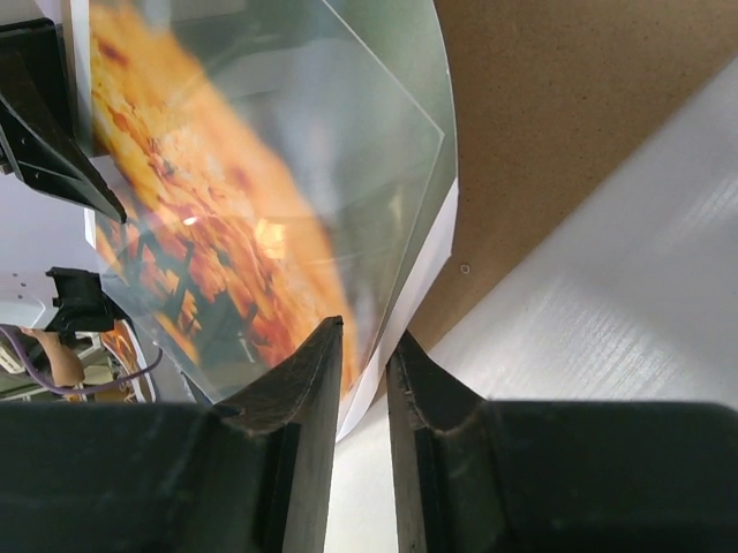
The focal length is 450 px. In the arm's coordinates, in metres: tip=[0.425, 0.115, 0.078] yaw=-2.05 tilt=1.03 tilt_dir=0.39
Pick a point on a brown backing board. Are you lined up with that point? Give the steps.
Brown backing board: pixel (577, 128)
Going straight down, the gripper lands at: (477, 295)
Offset right in the image ≈ 0.034 m
Offset up in the image ≈ 0.064 m
Image right, in the arm's axes = (cos(yaw), sin(yaw)) = (cos(-2.05), sin(-2.05)) = (-0.461, -0.887)
Image up, in the arm's axes = (-sin(yaw), cos(yaw)) = (0.887, -0.461)
Move = offset right × image right + offset up × image up = 0.034 × (-0.461, -0.887) + 0.064 × (0.887, -0.461) = (0.041, -0.060) m
Target = tip + move = (0.425, 0.115) + (0.041, -0.060) = (0.466, 0.055) m
Distance to move = √(0.041² + (-0.060)²) = 0.073 m
Lined up (within 0.02 m)? 0.073 ≥ 0.02, so no
